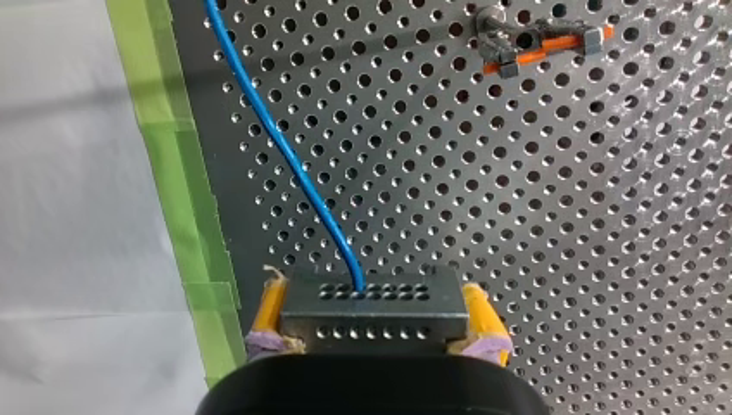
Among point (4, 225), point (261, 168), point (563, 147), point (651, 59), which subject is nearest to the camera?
point (651, 59)

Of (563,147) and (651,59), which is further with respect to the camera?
(563,147)

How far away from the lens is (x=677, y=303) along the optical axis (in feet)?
1.223

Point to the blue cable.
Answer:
(282, 137)

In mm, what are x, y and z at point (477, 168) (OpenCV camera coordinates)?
(73, -36, 348)

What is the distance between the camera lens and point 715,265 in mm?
361

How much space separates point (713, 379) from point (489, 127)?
267mm

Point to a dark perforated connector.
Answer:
(372, 313)

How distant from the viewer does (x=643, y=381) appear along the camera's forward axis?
40.2cm

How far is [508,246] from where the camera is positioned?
1.207 feet

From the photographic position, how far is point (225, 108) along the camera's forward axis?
349mm

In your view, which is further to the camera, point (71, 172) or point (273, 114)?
point (71, 172)

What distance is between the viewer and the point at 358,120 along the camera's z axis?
13.51 inches

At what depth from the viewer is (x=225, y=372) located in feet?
1.449

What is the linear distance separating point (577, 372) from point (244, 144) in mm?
305

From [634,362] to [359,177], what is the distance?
0.252 metres

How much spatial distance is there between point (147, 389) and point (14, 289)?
5.63 inches

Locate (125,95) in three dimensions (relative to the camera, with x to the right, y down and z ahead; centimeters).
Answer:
(-16.5, -8.6, 35.5)

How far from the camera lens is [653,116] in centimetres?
32.4

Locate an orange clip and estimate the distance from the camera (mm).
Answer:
(556, 45), 166 mm
